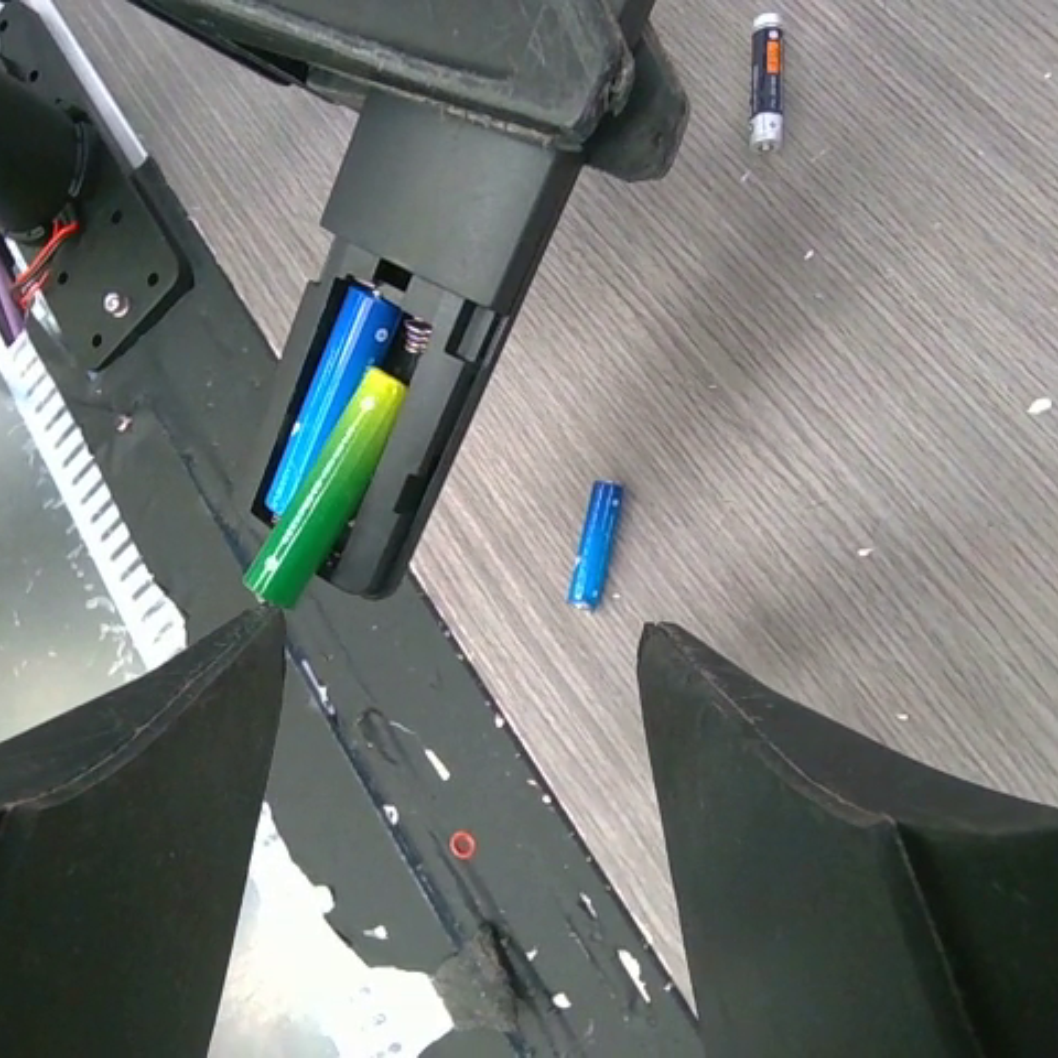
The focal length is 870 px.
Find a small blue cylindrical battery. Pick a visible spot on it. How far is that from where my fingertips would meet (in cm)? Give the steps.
Where the fingertips would meet: pixel (458, 632), depth ~ 14.9 cm
Small blue cylindrical battery: pixel (366, 325), depth ~ 14.4 cm
Ahead = object depth - fingertip depth = 14.4 - 14.9 = -0.5 cm
Right of the fingertips ~ -1.5 cm
Down from the fingertips ~ -5.2 cm
Total distance = sqrt(ahead**2 + right**2 + down**2) = sqrt((-0.5)**2 + (-1.5)**2 + (-5.2)**2) = 5.4 cm
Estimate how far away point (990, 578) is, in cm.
24.3
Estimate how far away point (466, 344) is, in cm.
14.0
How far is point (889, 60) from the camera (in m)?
0.263
